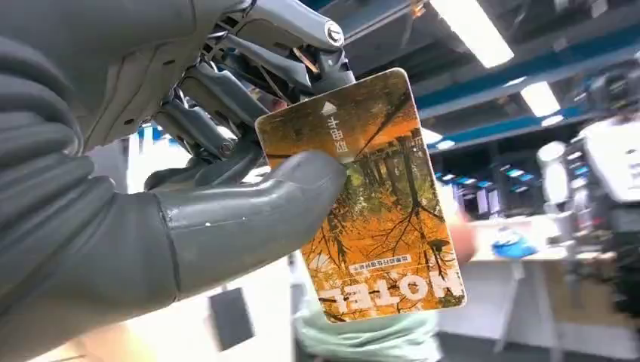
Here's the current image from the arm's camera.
The depth of pixel x=282, y=320 is 55.4 centimeters.
Pixel x=213, y=311 and pixel x=282, y=320 are 13.0 centimeters apart.
The depth of pixel x=258, y=347 is 52.4 centimeters.
From the lens, pixel x=213, y=311 is about 47.5 centimeters away.
